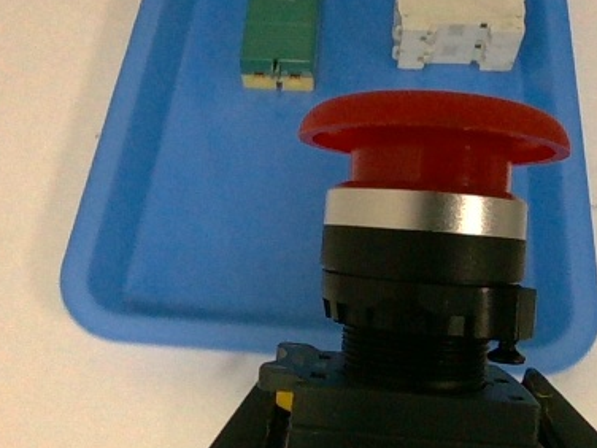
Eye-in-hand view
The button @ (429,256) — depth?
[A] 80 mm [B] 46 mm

A

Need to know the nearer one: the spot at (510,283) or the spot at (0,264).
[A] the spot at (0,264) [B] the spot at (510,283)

B

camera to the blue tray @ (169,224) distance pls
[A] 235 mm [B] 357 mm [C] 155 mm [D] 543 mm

B

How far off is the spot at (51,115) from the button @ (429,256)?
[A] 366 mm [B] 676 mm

A

